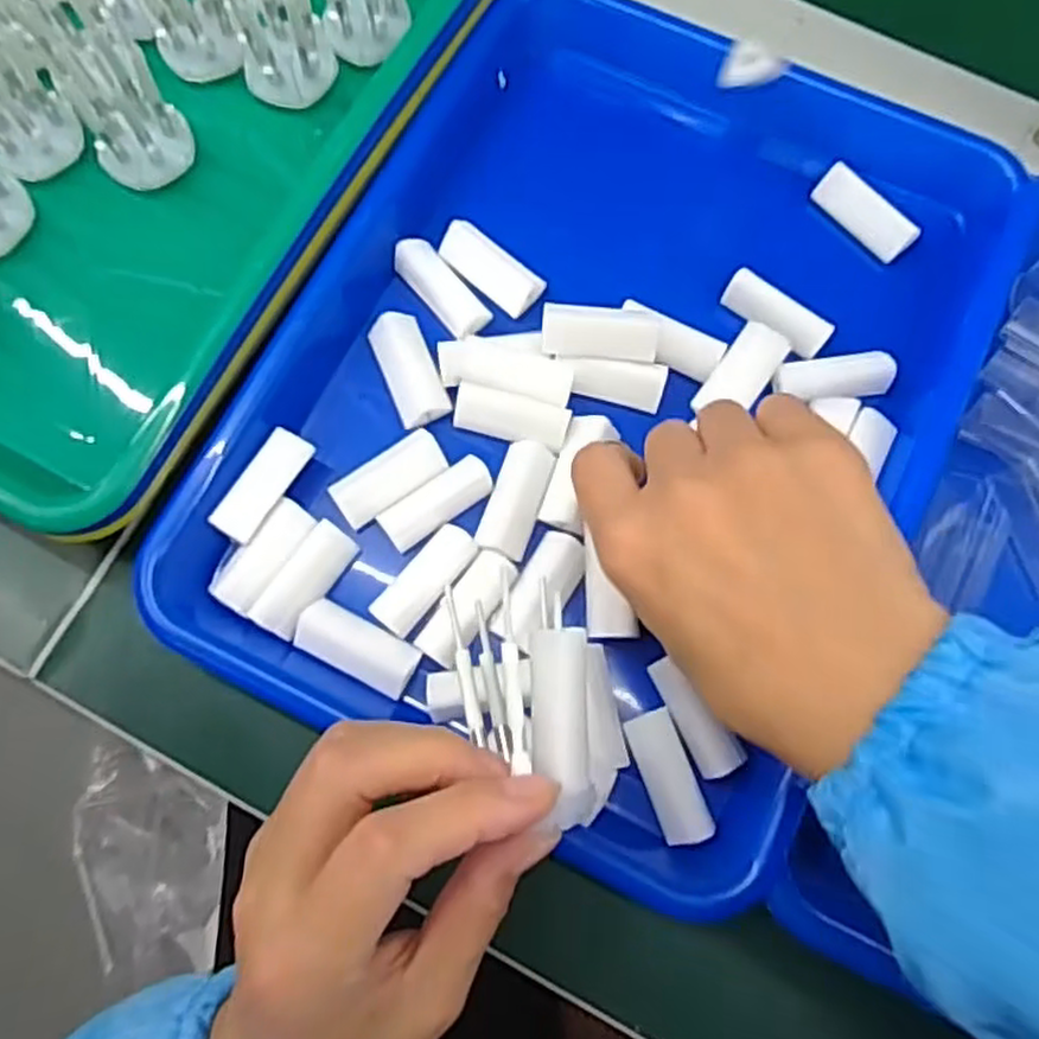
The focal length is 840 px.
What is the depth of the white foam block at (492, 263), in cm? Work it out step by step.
Edges: (444, 234), (533, 304)
True span ≈ 4.8 cm
Span in pixels = √((533 − 444)² + (304 − 234)²) = 113 px
Depth = focal length × true span ÷ span in pixels = 840 × 4.8 ÷ 113 = 35.7 cm
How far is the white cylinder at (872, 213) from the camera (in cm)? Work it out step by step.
Edges: (820, 178), (905, 251)
True span ≈ 4.8 cm
Span in pixels = √((905 − 820)² + (251 − 178)²) = 112 px
Depth = focal length × true span ÷ span in pixels = 840 × 4.8 ÷ 112 = 36.0 cm
